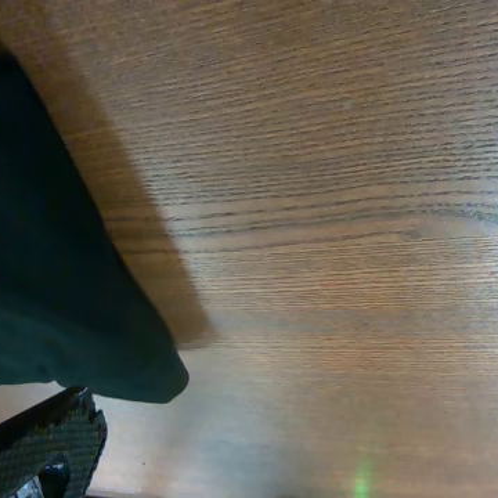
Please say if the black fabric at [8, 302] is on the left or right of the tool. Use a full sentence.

To line up with the black fabric at [8, 302], the gripper must shift left.

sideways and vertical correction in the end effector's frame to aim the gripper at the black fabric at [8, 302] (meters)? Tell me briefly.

You'd move 0.149 meters to the left and 0.046 meters down.

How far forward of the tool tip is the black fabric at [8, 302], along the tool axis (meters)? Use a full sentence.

Only counting the approach direction, the black fabric at [8, 302] is forward of the fingertip plane by 0.118 meters.

